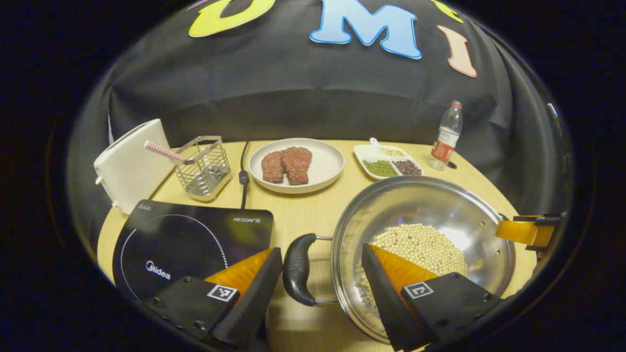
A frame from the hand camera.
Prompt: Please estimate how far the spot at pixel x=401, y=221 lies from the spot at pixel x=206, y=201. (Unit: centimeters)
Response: 37.0 centimetres

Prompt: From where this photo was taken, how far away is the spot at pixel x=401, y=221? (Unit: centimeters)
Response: 23.2 centimetres

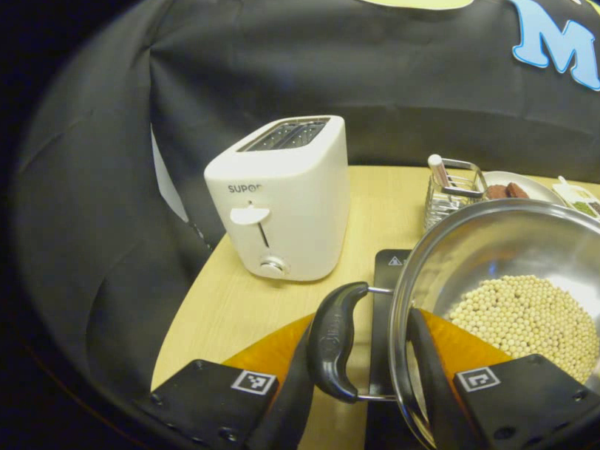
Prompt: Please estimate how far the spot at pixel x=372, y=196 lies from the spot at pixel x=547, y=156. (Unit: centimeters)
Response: 48.7 centimetres

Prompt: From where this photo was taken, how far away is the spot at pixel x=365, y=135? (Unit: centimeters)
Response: 42.5 centimetres

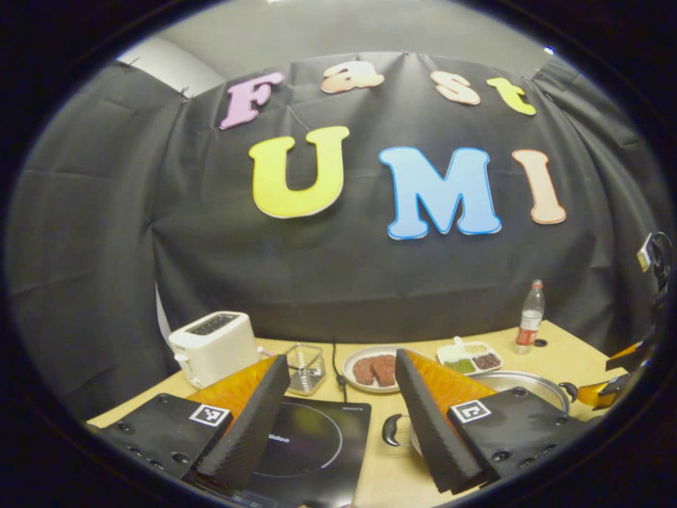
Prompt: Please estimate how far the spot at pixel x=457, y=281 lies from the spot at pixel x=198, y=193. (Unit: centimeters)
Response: 100.0 centimetres

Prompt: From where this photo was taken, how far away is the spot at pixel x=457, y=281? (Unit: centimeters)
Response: 61.7 centimetres

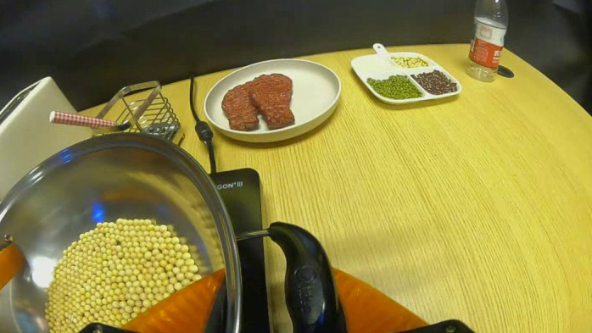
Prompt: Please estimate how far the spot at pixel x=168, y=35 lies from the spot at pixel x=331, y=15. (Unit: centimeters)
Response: 31.6 centimetres

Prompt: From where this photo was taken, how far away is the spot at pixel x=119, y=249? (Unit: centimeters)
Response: 17.3 centimetres

